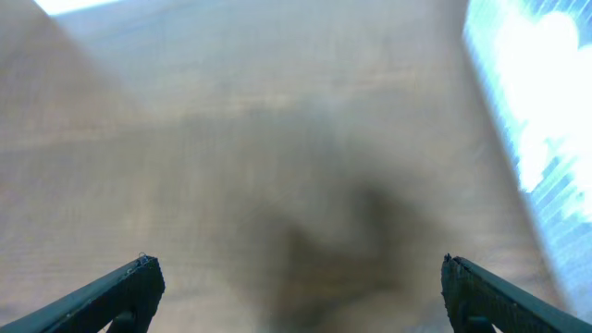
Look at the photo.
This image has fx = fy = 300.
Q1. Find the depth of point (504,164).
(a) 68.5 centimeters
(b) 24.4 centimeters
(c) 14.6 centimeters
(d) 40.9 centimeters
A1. b

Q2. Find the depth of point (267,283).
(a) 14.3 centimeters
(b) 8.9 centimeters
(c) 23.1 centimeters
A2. c

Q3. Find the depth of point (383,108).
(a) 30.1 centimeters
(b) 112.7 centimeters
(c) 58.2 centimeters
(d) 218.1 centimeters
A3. a

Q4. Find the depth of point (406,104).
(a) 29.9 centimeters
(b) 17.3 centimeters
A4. a

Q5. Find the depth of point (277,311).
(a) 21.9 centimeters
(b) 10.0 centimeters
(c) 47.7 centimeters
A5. a

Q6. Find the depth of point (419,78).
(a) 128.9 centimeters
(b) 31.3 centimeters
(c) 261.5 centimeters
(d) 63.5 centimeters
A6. b

